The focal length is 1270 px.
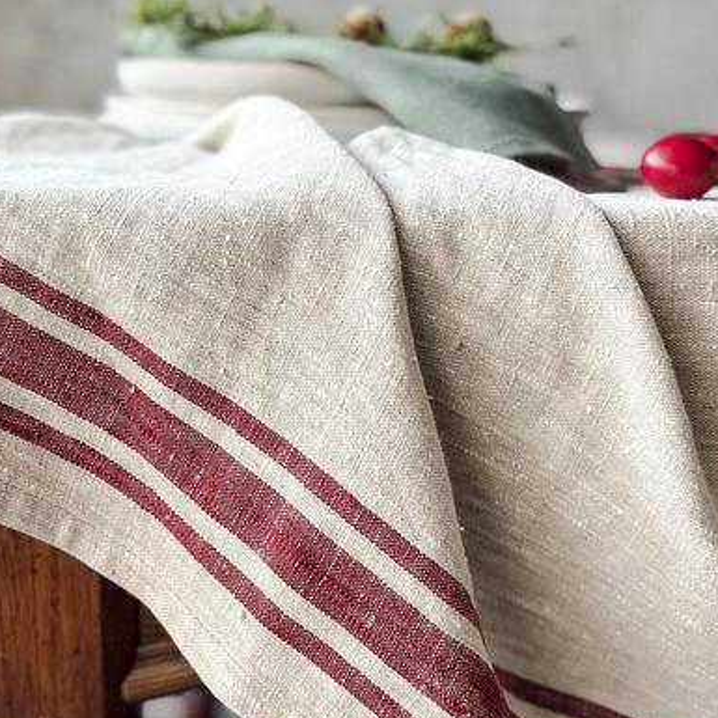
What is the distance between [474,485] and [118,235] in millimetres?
155

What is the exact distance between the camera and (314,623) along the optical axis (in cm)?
42

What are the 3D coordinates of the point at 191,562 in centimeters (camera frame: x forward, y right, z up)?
(43, -6, -7)

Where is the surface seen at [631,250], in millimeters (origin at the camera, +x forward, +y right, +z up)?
(461, 98, 39)

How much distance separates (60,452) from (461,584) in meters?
0.14

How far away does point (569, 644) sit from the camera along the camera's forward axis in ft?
1.53

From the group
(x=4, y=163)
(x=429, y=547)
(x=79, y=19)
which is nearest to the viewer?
(x=429, y=547)

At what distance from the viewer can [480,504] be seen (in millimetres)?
461

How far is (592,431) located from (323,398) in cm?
10

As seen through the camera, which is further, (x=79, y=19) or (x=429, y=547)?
(x=79, y=19)

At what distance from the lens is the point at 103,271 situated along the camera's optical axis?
418 millimetres

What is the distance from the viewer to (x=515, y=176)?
1.56 ft

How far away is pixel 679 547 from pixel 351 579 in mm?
111

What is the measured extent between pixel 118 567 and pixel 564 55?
112 centimetres

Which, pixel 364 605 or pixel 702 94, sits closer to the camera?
pixel 364 605

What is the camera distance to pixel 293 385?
16.7 inches

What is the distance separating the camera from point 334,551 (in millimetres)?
418

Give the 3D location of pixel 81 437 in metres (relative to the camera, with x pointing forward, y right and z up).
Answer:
(0.43, -0.09, -0.03)

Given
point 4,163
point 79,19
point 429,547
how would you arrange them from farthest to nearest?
point 79,19
point 4,163
point 429,547

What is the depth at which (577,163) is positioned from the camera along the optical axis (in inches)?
25.7

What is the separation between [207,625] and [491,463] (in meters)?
0.11

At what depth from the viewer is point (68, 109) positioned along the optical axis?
141 centimetres

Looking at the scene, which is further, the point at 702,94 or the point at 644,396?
the point at 702,94
